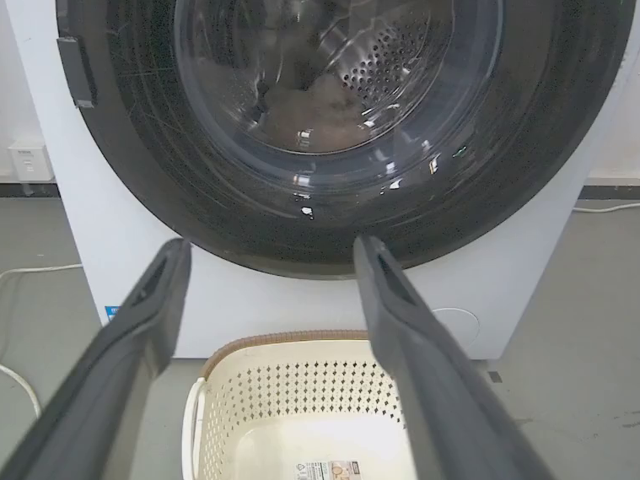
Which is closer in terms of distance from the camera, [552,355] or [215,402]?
[215,402]

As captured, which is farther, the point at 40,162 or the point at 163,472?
the point at 40,162

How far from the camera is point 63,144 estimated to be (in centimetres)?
41.3

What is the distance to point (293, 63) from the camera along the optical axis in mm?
428

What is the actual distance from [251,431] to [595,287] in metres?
0.747

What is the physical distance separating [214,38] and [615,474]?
739 mm

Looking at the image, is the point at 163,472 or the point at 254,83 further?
the point at 163,472

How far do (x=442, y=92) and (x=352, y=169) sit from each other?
125 millimetres

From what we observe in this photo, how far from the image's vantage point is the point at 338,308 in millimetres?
587

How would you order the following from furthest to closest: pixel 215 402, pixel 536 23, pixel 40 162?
pixel 40 162 > pixel 215 402 > pixel 536 23

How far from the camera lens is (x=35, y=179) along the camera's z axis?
3.286ft

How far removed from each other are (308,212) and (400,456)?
0.355 m

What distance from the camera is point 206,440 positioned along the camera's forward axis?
454 mm

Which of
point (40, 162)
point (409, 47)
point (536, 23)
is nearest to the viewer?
point (536, 23)

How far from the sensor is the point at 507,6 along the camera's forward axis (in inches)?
14.17

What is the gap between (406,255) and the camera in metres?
0.476

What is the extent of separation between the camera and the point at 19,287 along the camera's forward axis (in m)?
0.771

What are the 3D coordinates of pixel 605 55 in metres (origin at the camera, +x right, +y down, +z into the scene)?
(0.243, -0.158, 0.362)

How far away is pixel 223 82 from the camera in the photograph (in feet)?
1.383

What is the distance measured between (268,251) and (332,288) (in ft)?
0.430

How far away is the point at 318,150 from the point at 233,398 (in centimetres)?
33.8

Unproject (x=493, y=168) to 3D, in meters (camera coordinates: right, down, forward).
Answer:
(0.171, -0.071, 0.425)

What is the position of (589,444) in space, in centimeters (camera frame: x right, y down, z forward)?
(37.8, 28.8, 61.5)
